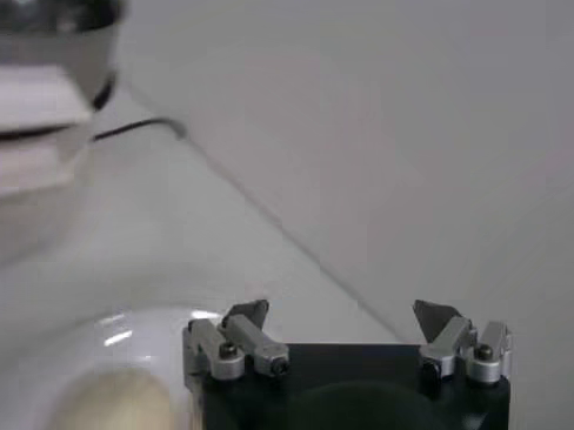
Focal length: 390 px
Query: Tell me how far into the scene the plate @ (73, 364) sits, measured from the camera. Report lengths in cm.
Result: 29.9 cm
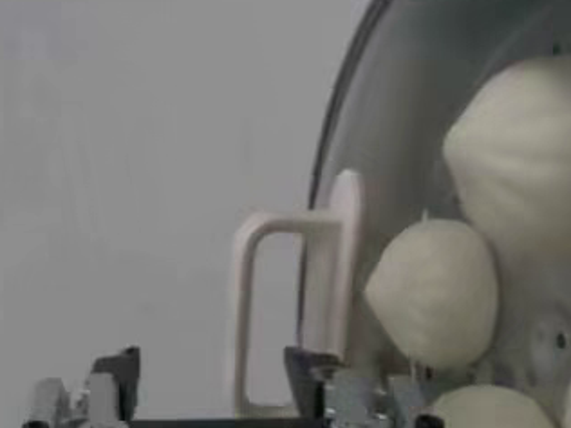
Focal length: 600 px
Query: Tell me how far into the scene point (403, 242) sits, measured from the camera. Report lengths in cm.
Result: 32.8 cm
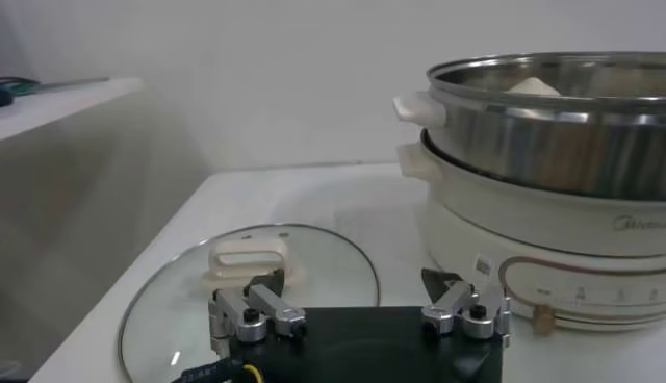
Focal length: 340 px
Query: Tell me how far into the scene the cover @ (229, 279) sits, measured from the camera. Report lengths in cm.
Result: 38.1 cm
